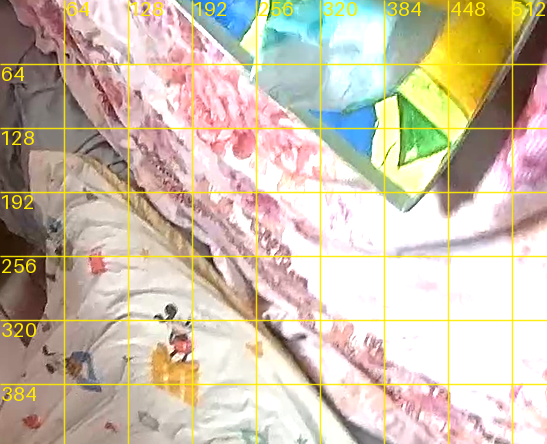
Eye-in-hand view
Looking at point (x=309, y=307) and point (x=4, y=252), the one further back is point (x=4, y=252).
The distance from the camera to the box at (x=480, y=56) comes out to 26.2 centimeters.
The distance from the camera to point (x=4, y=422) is 134.0 centimeters.
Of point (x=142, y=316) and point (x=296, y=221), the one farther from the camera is point (x=142, y=316).
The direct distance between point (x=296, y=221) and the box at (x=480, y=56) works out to 38.5 centimeters.
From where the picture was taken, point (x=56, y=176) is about 105.4 centimeters away.
